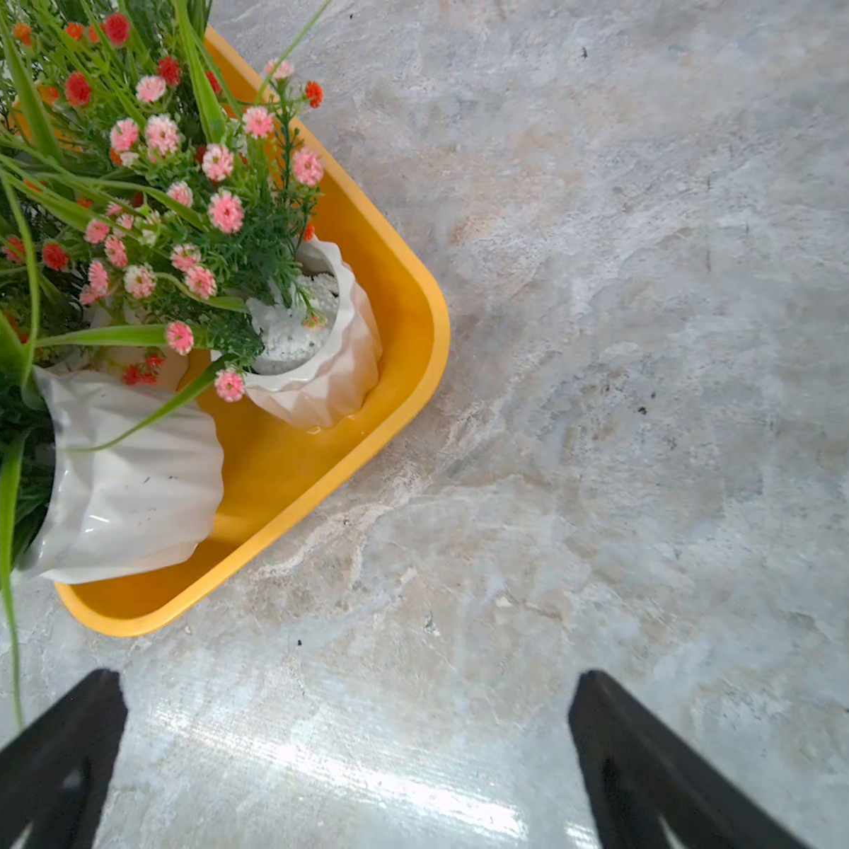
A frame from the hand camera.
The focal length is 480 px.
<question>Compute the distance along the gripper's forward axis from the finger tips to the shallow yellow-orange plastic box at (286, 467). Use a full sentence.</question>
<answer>The gripper's remaining advance to be level with the shallow yellow-orange plastic box at (286, 467) is 223 millimeters.</answer>
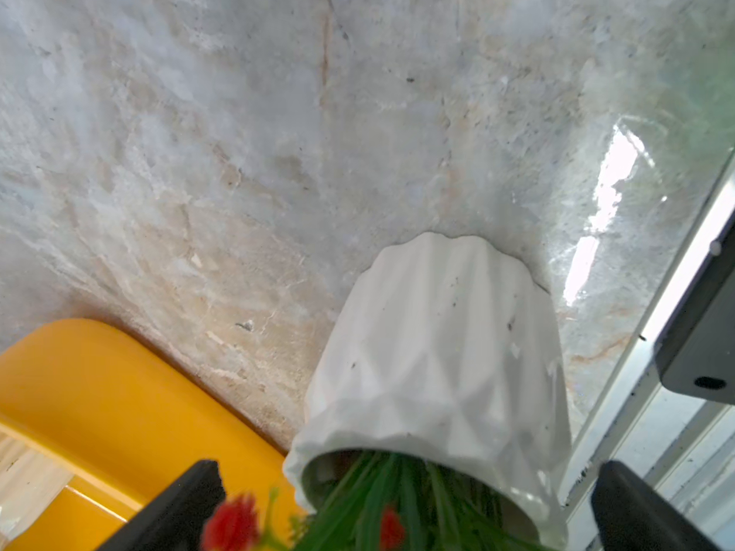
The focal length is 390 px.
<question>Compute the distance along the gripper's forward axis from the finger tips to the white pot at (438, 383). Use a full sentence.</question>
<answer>The gripper's remaining advance to be level with the white pot at (438, 383) is 23 millimeters.</answer>
